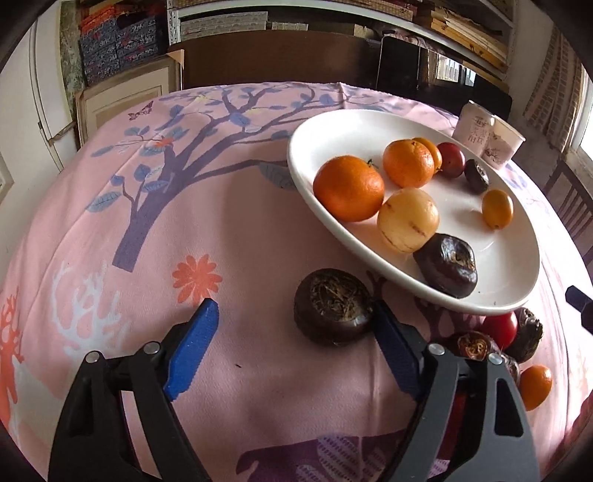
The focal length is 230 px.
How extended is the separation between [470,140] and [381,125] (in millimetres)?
183

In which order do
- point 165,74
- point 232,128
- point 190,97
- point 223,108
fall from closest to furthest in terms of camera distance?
point 232,128
point 223,108
point 190,97
point 165,74

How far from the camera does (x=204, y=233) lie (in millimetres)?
146

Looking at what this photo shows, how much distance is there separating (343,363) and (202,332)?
70 mm

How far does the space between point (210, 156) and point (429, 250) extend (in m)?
0.204

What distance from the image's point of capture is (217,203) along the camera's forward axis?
0.163m

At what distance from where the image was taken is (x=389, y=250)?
134 millimetres

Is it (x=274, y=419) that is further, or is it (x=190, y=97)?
(x=190, y=97)

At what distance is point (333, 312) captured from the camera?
3.70 inches

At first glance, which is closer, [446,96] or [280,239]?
[280,239]

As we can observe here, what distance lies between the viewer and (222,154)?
0.674 feet

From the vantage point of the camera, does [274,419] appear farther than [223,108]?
No

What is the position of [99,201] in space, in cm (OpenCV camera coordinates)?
(-18.9, -4.1, 16.0)

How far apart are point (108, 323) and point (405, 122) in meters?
0.353

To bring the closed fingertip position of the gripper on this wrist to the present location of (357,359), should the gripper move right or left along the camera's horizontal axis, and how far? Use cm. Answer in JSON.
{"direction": "right", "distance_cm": 3.3}

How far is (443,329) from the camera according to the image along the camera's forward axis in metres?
0.113

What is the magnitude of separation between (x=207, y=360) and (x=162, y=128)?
30.6cm

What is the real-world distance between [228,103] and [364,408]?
1.292 ft

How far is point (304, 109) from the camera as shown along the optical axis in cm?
29.2

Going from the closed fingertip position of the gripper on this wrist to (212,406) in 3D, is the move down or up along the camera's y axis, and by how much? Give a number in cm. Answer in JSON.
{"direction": "down", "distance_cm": 4.4}

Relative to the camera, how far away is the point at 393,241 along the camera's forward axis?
11.8 centimetres

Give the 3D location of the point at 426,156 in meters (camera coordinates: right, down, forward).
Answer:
(0.110, -0.072, 0.156)

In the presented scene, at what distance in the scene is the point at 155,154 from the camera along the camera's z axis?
210 mm

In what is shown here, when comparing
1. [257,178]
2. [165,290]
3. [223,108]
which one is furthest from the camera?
[223,108]

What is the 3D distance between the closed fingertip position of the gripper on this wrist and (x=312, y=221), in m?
0.058

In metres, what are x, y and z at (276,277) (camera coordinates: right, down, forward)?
(-0.010, 0.019, 0.131)

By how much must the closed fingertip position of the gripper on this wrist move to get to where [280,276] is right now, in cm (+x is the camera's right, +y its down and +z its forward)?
(-0.8, -1.6, 0.0)
